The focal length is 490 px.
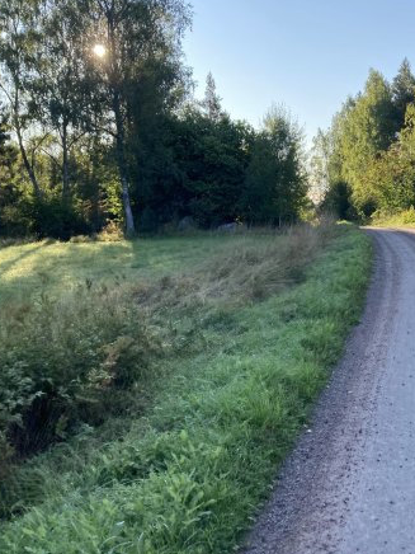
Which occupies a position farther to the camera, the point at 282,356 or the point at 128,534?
the point at 282,356

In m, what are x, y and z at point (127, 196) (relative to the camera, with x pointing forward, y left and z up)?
(33.81, 5.29, 5.29)

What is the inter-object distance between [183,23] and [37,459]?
3364 cm

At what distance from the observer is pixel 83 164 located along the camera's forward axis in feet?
143

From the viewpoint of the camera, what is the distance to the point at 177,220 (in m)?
37.2

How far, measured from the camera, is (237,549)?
3.49 meters

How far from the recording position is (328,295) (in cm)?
1033

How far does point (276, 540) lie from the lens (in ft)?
11.7

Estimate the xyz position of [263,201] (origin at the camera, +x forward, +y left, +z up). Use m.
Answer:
(34.67, -3.92, 5.17)

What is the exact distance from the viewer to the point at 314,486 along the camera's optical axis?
13.8 feet

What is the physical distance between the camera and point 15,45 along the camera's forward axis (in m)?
37.5

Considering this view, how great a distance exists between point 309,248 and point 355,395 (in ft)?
40.6

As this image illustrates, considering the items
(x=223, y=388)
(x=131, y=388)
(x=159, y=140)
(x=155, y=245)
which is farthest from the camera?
(x=159, y=140)

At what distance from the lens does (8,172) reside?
3898cm

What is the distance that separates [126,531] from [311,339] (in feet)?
15.4

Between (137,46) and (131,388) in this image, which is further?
(137,46)

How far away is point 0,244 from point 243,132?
18972mm

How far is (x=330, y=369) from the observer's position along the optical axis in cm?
681

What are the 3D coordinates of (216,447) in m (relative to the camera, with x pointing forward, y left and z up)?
(4.51, -0.08, -1.60)

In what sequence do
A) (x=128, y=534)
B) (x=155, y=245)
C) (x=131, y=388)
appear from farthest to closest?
(x=155, y=245), (x=131, y=388), (x=128, y=534)

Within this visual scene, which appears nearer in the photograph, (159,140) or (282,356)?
(282,356)

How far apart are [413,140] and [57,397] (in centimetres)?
4272

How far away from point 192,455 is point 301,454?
1.11 m
